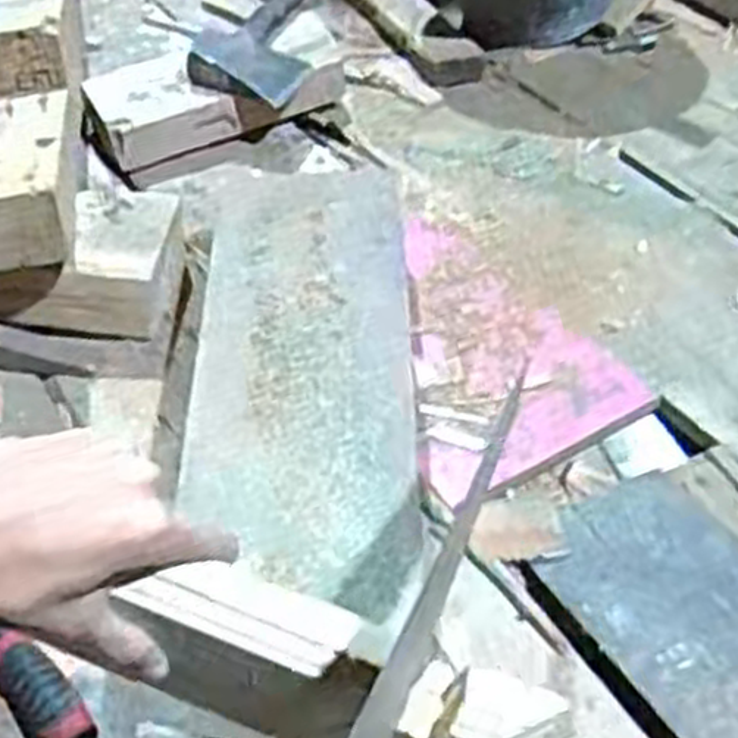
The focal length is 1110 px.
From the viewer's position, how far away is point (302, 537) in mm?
631

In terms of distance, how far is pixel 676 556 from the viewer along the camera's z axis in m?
0.73

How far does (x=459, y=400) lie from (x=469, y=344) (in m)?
0.07

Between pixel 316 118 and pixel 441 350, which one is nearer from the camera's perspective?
pixel 441 350

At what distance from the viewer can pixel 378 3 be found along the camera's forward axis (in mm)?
1151

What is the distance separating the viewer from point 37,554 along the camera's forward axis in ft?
1.34

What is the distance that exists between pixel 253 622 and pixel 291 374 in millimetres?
290

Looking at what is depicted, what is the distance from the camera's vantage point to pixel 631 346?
859 mm

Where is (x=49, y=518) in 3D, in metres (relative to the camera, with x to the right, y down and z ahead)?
(-0.121, 0.057, 0.414)

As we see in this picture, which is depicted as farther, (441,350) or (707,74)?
(707,74)

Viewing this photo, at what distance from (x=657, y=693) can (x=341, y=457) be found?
22.8 centimetres

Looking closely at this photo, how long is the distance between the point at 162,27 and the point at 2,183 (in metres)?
0.51

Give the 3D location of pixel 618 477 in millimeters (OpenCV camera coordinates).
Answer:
(172, 75, 794)

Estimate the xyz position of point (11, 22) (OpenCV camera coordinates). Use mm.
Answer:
(-306, -296, 925)

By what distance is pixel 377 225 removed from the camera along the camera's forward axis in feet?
2.74

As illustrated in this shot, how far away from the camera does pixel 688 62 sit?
110.9cm

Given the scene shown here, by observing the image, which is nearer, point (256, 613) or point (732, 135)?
point (256, 613)

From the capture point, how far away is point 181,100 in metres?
1.03

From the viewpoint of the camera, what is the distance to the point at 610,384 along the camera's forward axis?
2.727ft

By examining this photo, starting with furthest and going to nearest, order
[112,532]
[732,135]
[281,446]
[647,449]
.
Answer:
[732,135] → [647,449] → [281,446] → [112,532]

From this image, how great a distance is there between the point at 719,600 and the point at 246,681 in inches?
13.81

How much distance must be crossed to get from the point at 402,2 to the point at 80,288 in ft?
1.70

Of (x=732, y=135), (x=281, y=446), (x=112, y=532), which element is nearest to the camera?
(x=112, y=532)
